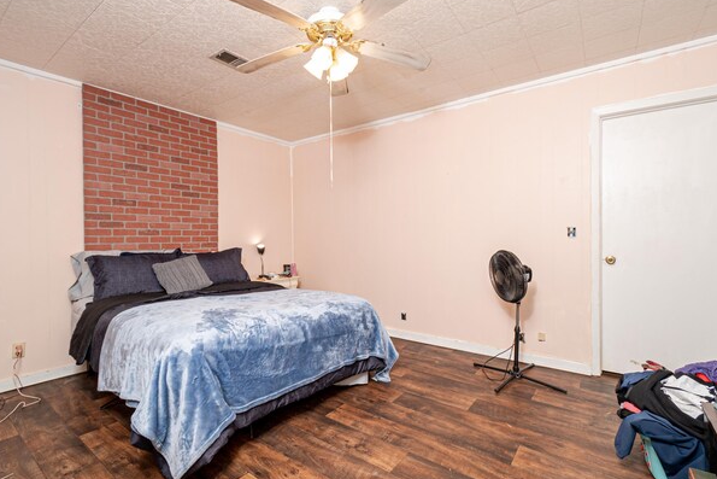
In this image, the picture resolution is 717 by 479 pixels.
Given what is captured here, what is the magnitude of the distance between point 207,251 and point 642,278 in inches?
161

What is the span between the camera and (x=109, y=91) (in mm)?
3124

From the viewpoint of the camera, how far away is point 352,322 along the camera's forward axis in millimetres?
2527

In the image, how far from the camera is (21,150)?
267 cm

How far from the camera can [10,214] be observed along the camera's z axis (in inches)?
103

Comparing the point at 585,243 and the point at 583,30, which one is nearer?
the point at 583,30

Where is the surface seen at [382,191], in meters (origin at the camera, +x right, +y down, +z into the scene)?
(0.28, -0.56, 4.07)

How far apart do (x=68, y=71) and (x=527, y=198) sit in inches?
158

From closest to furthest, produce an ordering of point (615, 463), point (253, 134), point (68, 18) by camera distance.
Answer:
point (615, 463), point (68, 18), point (253, 134)

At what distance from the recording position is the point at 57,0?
76.0 inches

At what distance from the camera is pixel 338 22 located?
1.83m

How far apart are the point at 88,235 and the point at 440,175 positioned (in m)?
3.35

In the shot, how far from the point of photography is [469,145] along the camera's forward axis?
136 inches

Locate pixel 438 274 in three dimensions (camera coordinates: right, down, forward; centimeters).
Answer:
(84, 37, 369)

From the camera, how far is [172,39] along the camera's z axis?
2.31m

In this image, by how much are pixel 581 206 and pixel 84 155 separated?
4.27 meters

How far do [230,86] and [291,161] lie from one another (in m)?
1.89

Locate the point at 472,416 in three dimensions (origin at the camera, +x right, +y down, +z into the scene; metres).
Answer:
(0.72, 1.12, 2.19)

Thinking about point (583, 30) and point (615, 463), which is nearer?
point (615, 463)

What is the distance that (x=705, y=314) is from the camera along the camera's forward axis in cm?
250

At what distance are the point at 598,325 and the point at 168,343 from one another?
10.2 ft

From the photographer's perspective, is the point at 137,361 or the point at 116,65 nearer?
the point at 137,361

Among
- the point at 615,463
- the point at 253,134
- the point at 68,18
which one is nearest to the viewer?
the point at 615,463
